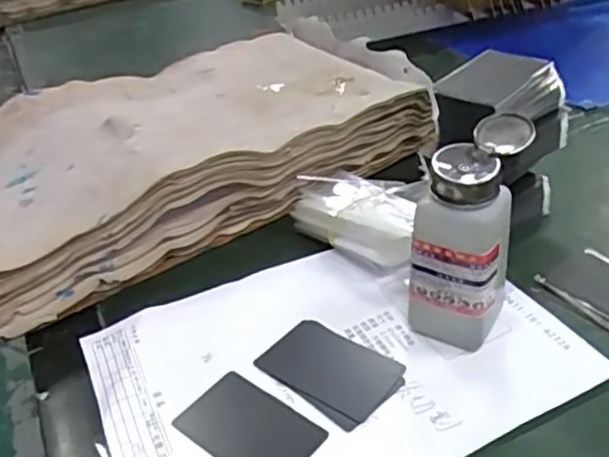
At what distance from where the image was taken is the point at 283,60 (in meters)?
0.680

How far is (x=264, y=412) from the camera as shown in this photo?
39.7 cm

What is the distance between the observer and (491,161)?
14.76 inches

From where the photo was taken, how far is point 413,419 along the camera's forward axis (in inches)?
15.14

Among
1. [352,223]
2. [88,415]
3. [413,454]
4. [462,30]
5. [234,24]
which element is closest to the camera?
[413,454]

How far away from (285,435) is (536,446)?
142mm

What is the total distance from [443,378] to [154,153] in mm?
283

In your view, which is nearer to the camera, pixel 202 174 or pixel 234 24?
pixel 202 174

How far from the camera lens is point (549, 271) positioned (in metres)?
0.475

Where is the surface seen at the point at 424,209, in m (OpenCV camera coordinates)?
(0.071, -0.012, 0.384)

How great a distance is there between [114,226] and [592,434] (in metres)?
0.339

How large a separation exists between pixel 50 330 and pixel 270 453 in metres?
0.207

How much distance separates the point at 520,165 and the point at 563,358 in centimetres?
16.3

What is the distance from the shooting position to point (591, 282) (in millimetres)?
465

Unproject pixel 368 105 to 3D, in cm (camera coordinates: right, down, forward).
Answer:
(5.6, -10.8, 56.8)

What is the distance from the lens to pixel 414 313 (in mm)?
430

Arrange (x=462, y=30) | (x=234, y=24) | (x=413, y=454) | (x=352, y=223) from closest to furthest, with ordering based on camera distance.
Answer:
1. (x=413, y=454)
2. (x=352, y=223)
3. (x=462, y=30)
4. (x=234, y=24)

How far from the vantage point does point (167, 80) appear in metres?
0.674

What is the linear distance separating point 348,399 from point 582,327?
16.6 centimetres

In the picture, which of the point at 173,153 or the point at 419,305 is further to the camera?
the point at 173,153

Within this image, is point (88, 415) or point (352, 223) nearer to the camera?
point (88, 415)

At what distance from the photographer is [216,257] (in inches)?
21.19

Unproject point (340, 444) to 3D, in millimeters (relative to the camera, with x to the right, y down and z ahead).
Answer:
(21, 124, 372)
